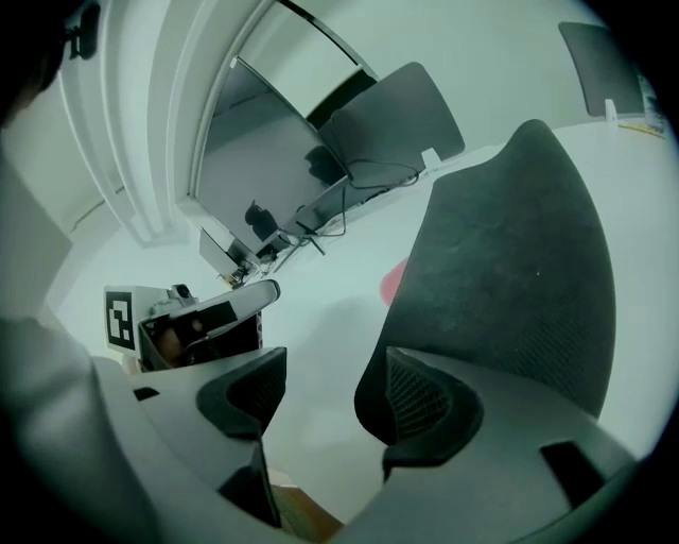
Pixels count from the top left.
[request] In this picture, how far from the camera is the point at (259, 131)?
A. 26.2 cm B. 18.1 cm C. 37.9 cm
[reply] A
[request] Guess how far the point at (400, 160) is from the lens.
A. 35.0 cm B. 94.1 cm C. 57.4 cm
[reply] A
[request] Which of the point at (211, 224) and the point at (381, 121) is the camera farther from?
A. the point at (211, 224) B. the point at (381, 121)
[reply] A
